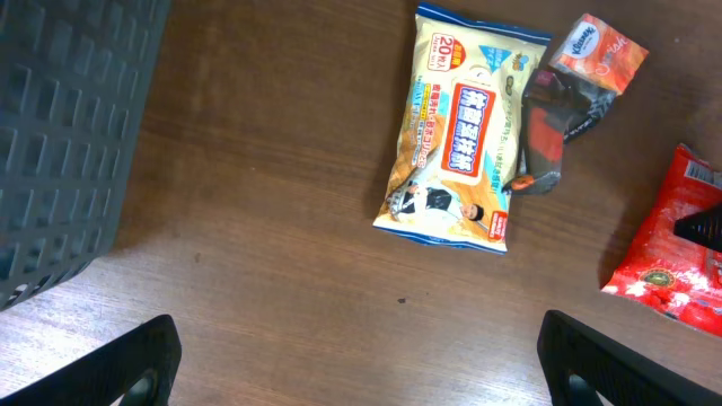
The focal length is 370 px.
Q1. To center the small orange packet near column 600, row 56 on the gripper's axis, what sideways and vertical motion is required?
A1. 23.6 centimeters to the right and 4.5 centimeters up.

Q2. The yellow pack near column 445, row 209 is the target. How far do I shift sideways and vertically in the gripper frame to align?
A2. 7.9 centimeters to the right and 8.6 centimeters down.

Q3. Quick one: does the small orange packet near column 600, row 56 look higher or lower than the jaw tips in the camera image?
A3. Higher.

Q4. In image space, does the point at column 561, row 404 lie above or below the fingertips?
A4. Below.

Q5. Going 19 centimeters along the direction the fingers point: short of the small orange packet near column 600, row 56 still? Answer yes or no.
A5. Yes.

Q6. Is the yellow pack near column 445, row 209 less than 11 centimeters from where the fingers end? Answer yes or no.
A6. No.

